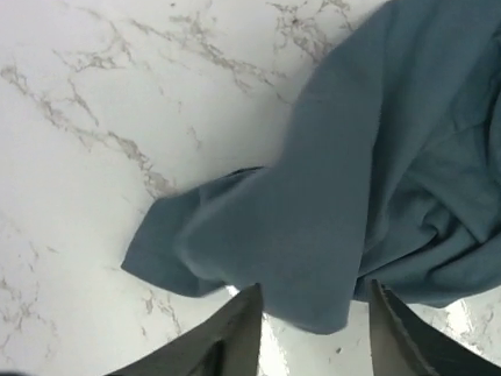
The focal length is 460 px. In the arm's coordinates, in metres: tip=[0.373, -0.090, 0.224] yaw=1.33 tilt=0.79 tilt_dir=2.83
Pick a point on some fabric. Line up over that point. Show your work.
Fabric: pixel (486, 141)
Where the gripper would land: (300, 245)
Offset right in the image ≈ 0.149 m
Offset up in the image ≈ 0.074 m
Image right, in the arm's axes = (cos(yaw), sin(yaw)) = (cos(1.33), sin(1.33)) = (0.238, 0.971)
Image up, in the arm's axes = (-sin(yaw), cos(yaw)) = (-0.971, 0.238)
Move = offset right * image right + offset up * image up = 0.149 * (0.238, 0.971) + 0.074 * (-0.971, 0.238) = (-0.036, 0.162) m
New position = tip + move = (0.373, -0.090) + (-0.036, 0.162) = (0.337, 0.072) m
Length of the move = sqrt((-0.036)^2 + 0.162^2) = 0.166 m
Lined up already (within 0.02 m)? 0.166 >= 0.02, so no
